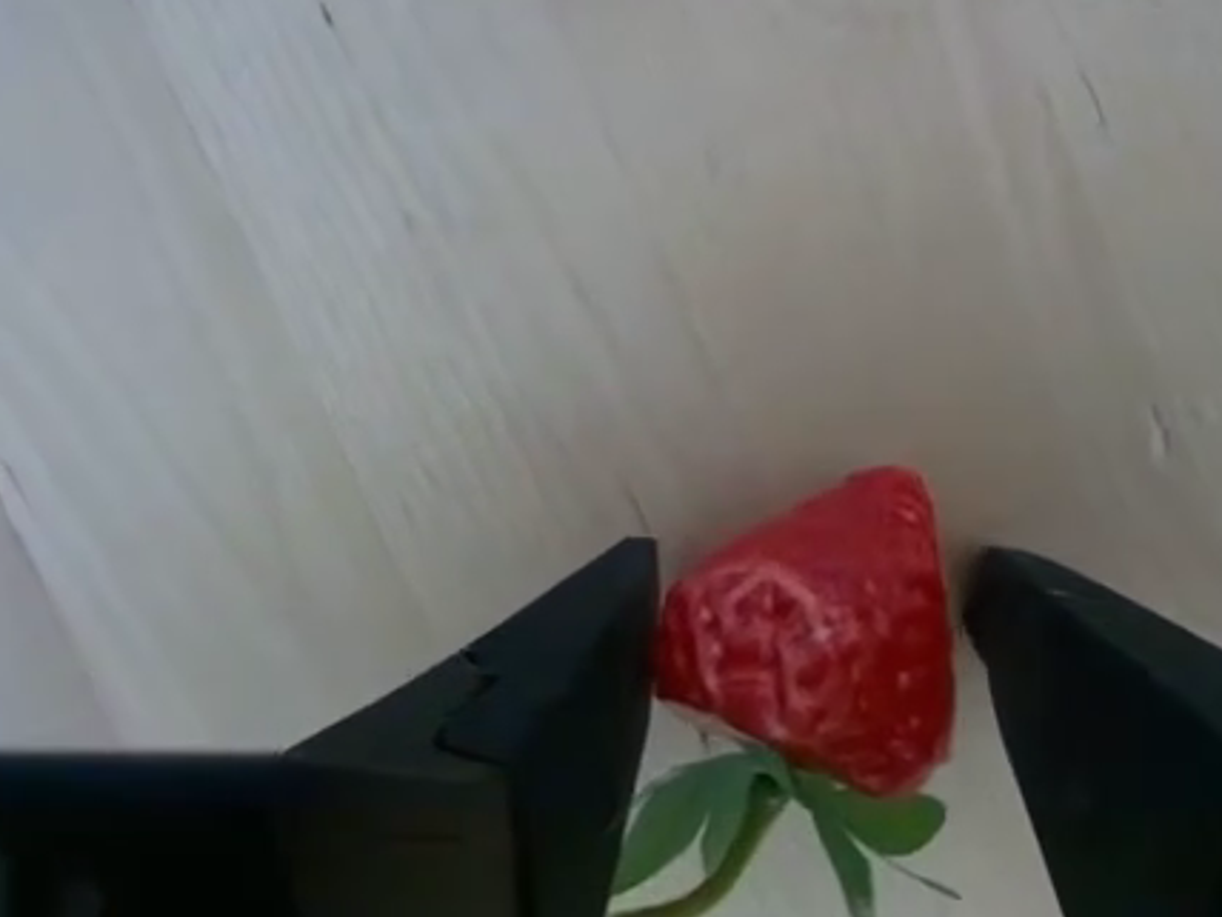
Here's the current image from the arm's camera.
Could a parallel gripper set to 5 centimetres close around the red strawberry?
Yes.
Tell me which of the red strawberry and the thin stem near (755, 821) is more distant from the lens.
The thin stem.
